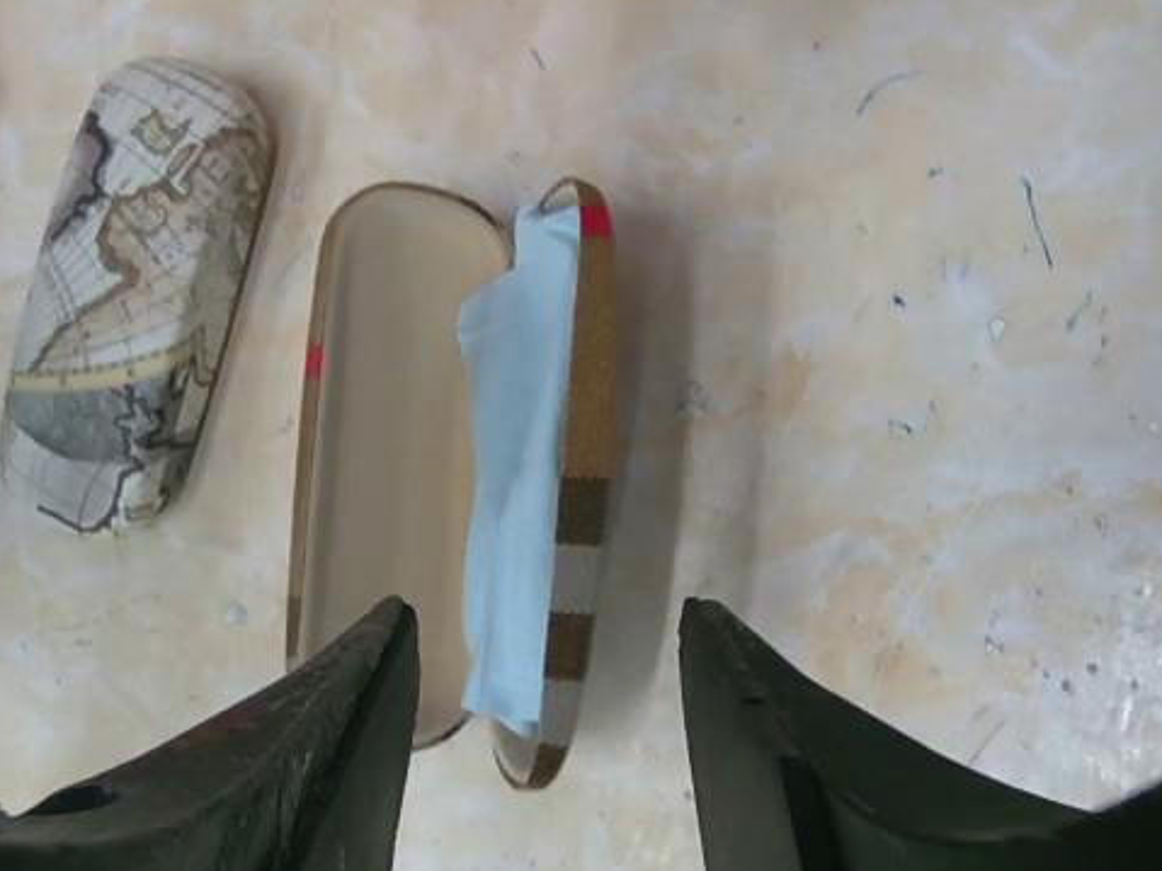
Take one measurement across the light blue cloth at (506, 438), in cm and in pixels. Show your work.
True size ≈ 13.6 cm
Edge pixels: (485, 711), (525, 210)
Size in the image = √((525 - 485)² + (711 - 210)²) = 503 px
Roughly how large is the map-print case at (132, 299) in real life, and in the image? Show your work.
True size ≈ 15.3 cm
Edge pixels: (71, 527), (195, 66)
Size in the image = √((195 - 71)² + (527 - 66)²) = 477 px
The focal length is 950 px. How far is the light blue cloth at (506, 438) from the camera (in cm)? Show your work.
Depth = focal length · true size / size in the image = 950 · 13.6 / 503 = 25.7 cm
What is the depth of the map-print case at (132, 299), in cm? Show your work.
Depth = focal length · true size / size in the image = 950 · 15.3 / 477 = 30.5 cm
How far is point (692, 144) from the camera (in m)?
0.28
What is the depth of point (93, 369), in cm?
29.8
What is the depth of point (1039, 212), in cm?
24.5
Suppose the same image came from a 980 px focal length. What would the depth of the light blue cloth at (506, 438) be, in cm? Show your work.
Depth = focal length · true size / size in the image = 980 · 13.6 / 503 = 26.5 cm
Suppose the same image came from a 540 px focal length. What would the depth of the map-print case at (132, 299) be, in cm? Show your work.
Depth = focal length · true size / size in the image = 540 · 15.3 / 477 = 17.3 cm
